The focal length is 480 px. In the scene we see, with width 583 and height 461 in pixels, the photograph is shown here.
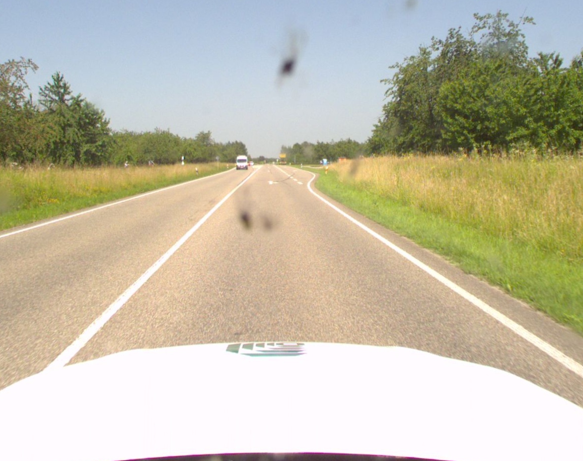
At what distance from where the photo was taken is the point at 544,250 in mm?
8460

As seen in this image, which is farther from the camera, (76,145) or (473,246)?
(76,145)

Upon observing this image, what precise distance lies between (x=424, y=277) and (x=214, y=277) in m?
2.75

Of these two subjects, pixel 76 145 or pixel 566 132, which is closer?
pixel 566 132

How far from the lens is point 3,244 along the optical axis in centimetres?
903

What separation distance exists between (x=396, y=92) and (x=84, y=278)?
42280 millimetres

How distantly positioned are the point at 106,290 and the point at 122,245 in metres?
3.26

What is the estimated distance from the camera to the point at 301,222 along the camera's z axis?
40.0 feet

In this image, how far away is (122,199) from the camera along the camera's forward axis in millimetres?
19710

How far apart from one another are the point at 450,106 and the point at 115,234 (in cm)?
2738

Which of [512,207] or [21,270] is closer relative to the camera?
[21,270]

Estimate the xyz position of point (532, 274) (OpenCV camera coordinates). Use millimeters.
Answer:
(2855, 484, 6151)

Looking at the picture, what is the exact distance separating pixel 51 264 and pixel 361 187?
1966cm

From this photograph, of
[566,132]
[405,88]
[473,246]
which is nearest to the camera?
[473,246]

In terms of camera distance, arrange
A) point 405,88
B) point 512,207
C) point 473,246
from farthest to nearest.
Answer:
point 405,88 → point 512,207 → point 473,246

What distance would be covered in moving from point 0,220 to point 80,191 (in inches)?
444

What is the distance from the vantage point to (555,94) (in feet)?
88.8

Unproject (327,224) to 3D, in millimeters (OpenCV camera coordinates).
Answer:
(821, -199, 11850)

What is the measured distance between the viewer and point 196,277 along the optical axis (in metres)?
6.39

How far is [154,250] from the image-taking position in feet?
28.0

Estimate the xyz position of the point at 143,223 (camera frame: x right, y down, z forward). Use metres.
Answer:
(-3.80, -0.21, 12.07)

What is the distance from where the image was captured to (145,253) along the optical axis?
8.18 meters

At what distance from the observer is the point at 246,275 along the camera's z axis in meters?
6.57
